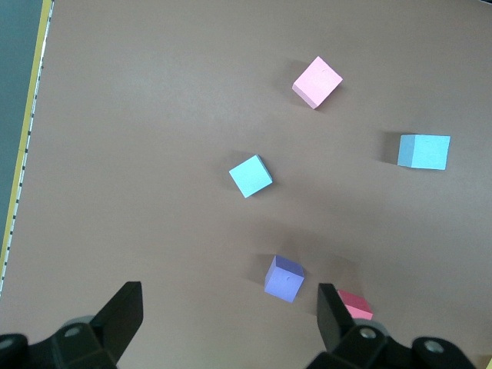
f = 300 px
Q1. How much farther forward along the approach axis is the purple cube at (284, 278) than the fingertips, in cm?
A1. 41.1 cm

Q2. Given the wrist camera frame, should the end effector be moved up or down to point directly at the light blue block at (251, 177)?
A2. Up

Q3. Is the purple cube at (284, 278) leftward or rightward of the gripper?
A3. Right

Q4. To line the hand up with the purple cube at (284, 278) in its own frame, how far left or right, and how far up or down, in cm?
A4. Right 8.1 cm; down 15.3 cm

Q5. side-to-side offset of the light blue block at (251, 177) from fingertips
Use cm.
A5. Right 1.6 cm

